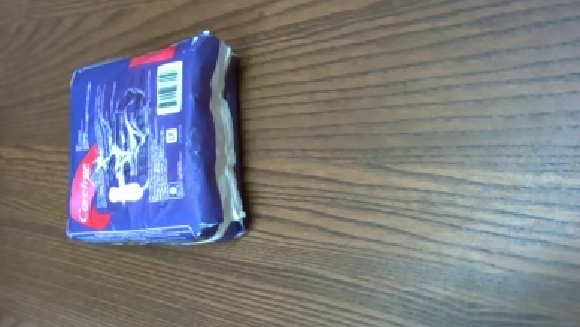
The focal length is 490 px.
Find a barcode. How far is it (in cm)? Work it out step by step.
Position in the image: (167, 70)
Endpoints: (169, 63), (169, 114)
Size in pixels = 114 - 63 = 51 px
Real size ≈ 3.3 cm
Distance = focal length × real size / size in pixels = 490 × 3.3 / 51 = 31.7 cm
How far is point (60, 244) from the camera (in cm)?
43.2
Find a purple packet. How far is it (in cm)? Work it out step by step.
Position in the image: (155, 185)
Endpoints: (155, 53), (155, 242)
Size in pixels = 242 - 53 = 189 px
Real size ≈ 12.1 cm
Distance = focal length × real size / size in pixels = 490 × 12.1 / 189 = 31.4 cm
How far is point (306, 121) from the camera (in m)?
0.320
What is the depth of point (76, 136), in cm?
34.2
